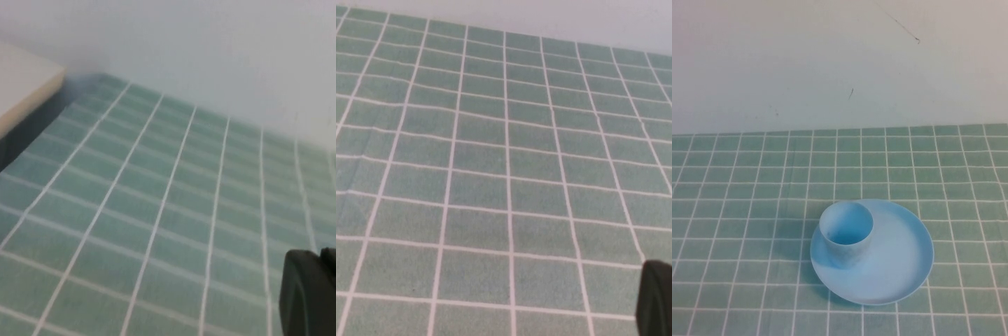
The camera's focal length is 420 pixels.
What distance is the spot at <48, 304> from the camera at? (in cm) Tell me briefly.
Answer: 25.7 centimeters, roughly.
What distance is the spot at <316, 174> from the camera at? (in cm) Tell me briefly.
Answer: 50.5 centimeters, roughly.
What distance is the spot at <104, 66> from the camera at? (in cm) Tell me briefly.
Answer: 55.3 centimeters, roughly.
